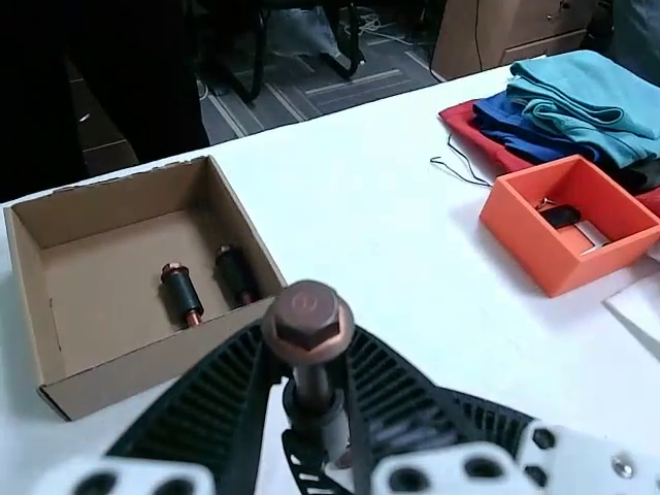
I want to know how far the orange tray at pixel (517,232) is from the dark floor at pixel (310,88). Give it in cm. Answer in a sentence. The distance is about 144.5 centimeters.
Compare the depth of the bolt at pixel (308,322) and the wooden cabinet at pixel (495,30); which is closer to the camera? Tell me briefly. The bolt, I think.
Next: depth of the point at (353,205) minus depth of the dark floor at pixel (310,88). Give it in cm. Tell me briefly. Around -127.0 centimeters, I think.
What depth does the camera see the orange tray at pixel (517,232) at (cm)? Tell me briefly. Depth: 39.6 centimeters.
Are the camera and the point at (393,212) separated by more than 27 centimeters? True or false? True.
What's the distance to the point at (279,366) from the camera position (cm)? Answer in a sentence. The depth is 11.5 centimeters.
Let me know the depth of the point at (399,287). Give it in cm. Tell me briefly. About 37.8 centimeters from the camera.
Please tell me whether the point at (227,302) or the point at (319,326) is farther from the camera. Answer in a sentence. That would be the point at (227,302).
